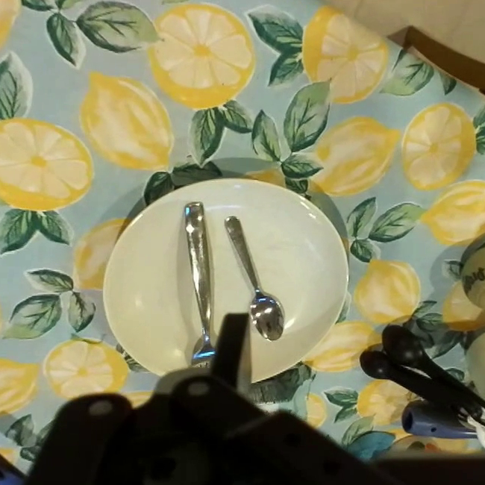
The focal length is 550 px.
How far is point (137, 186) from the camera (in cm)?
44.8
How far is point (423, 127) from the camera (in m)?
0.485
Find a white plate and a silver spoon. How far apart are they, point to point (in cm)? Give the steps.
White plate: pixel (295, 244), depth ≈ 49.9 cm
Silver spoon: pixel (266, 311), depth ≈ 51.7 cm
Gap across the image ≈ 6.9 cm
Depth gap = 51.7 - 49.9 = 1.8 cm
Distance = sqrt(gap across the image^2 + depth gap^2) = sqrt(6.9^2 + 1.8^2) = 7.1 cm
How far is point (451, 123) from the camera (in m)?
0.490
